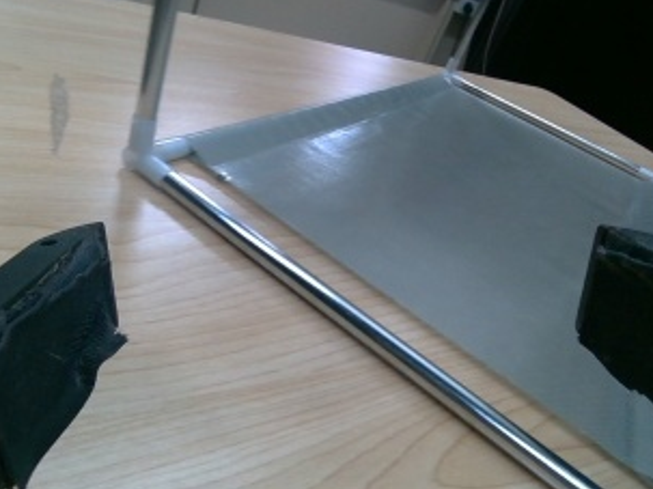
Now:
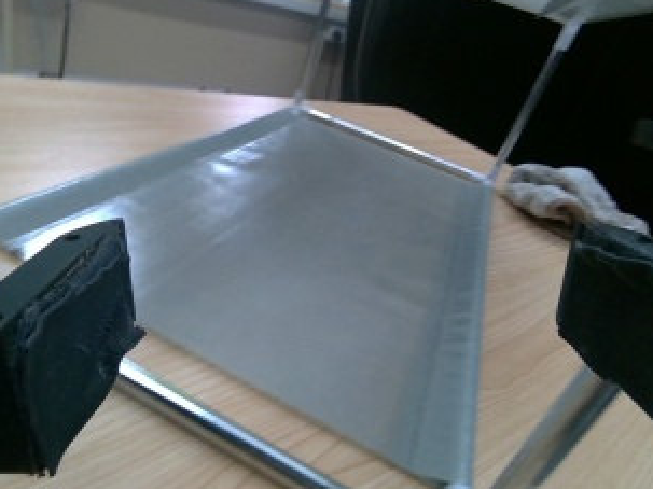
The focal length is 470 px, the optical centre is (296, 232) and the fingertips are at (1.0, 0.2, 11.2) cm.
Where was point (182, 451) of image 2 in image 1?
[400, 395]
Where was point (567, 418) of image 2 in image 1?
out of view
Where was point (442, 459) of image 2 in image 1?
out of view
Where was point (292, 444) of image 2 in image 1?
[504, 411]
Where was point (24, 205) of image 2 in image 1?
[224, 135]
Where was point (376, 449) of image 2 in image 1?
[589, 435]
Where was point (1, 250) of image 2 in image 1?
[208, 173]
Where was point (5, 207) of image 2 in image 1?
[209, 134]
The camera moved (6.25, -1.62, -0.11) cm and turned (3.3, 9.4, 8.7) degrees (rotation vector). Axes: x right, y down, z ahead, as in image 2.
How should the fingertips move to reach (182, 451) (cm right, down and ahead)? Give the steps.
In image 1: (400, 395)
Lens distortion: small
Corrected for the turn = (400, 395) rotated by (-3.3, -9.4, -8.7) degrees = (348, 409)
Shift in x = 348 − 182 = 166 px
Pixels from centre = 348 − 296 = 52 px
Depth = (focal length × move right − pixels from centre × move ahead) / shift = (470 × 6.25 − 52 × (-0.11)) / 166 = (2937.5 − (-5.72)) / 166 = 2943.22 / 166 = 17.7 cm
Right of the camera = (x − centre x) × depth / focal length = (182 − 296) × 17.7 / 470 = -4.3 cm
Down from the camera = (y − centre y) × depth / focal length = (451 − 232) × 17.7 / 470 = 8.2 cm
Offset = (right, down, depth) − fingertips = (-4.3, 8.2, 17.7) − (1.0, 0.2, 11.2) = (-5.3, 8.0, 6.5) cm
Would closing now pinch that exact spot? no
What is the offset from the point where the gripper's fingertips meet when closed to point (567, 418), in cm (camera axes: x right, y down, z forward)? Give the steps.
In image 1: out of view, so can't triangulate
Depth by eye ≈ 13.6 cm
Right of the camera = (x − centre x) × depth / focal length = (567 − 296) × 13.6 / 470 = 7.8 cm
Down from the camera = (y − centre y) × depth / focal length = (418 − 232) × 13.6 / 470 = 5.4 cm
Offset = (right, down, depth) − fingertips = (7.8, 5.4, 13.6) − (1.0, 0.2, 11.2) = (6.8, 5.2, 2.4) cm
Would closing now pinch that exact spot? no
